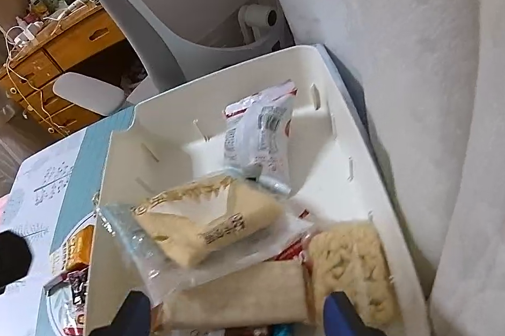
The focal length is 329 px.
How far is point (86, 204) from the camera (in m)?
0.449
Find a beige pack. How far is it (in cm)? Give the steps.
Position in the image: (236, 297)
Opposite edges: (230, 274), (235, 328)
Size in the image = √((235 - 230)² + (328 - 274)²) = 54 px
True size ≈ 4.2 cm
Distance from the camera = focal length × true size / size in the image = 329 × 4.2 / 54 = 25.6 cm
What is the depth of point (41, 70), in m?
1.105
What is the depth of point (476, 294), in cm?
9.2
